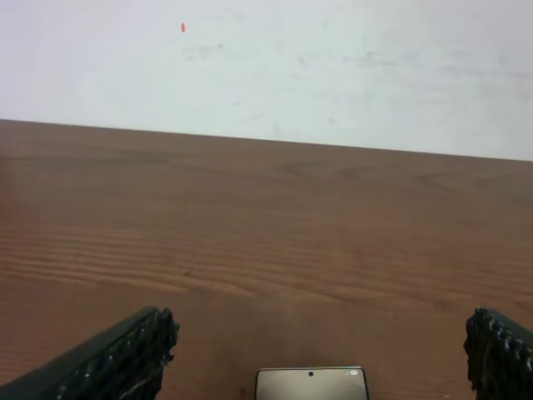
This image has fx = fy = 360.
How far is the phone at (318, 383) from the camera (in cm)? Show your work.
True size ≈ 7.4 cm
Opposite edges: (255, 383), (365, 383)
Size in pixels = 365 − 255 = 110 px
Depth = focal length × true size ÷ size in pixels = 360 × 7.4 ÷ 110 = 24.2 cm
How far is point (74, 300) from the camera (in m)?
0.295
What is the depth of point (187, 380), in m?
0.246
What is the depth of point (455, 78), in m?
0.561
